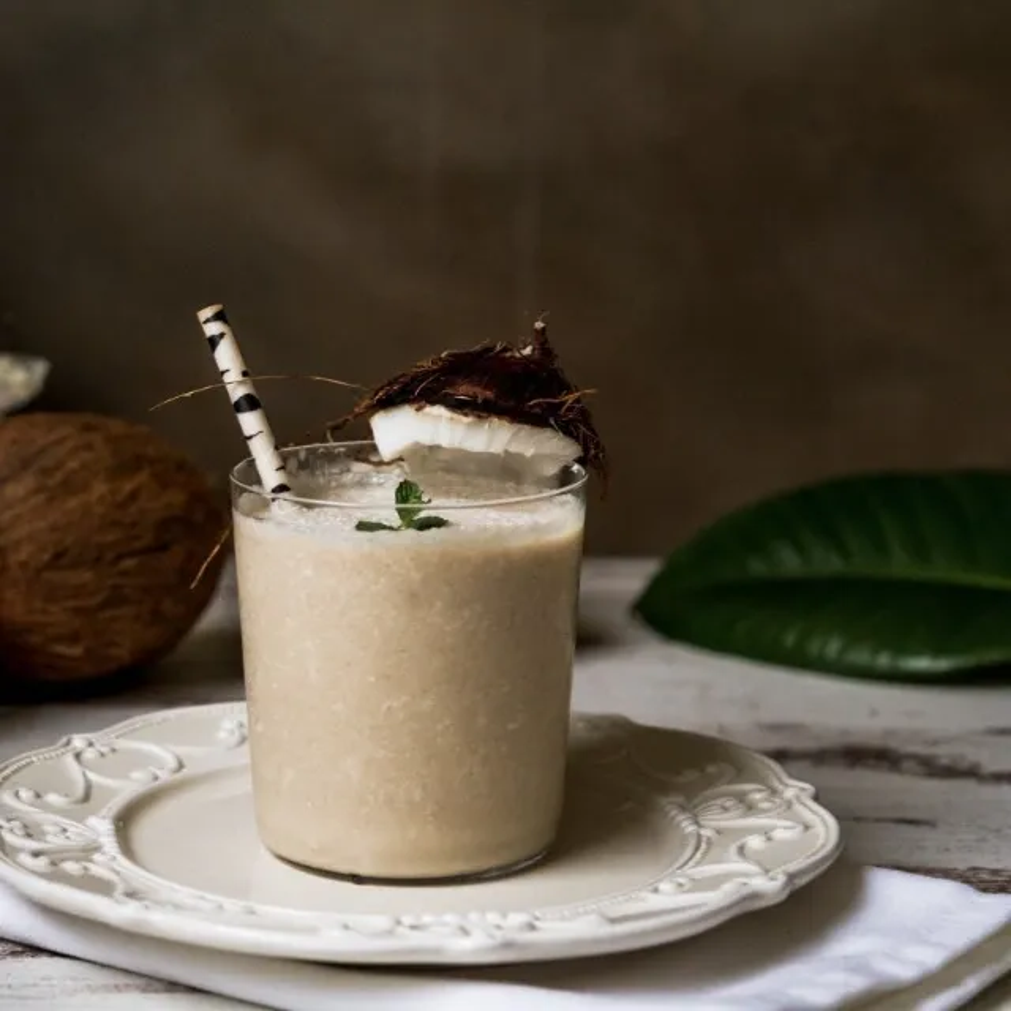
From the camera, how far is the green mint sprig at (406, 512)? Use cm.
60.5 cm
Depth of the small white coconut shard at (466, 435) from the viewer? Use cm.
62.0 cm
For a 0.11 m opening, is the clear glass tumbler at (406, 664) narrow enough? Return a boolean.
True
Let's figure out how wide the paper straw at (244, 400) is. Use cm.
0.6 cm
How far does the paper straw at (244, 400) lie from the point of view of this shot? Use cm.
64.2 cm
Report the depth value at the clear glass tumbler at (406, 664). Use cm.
61.1 cm
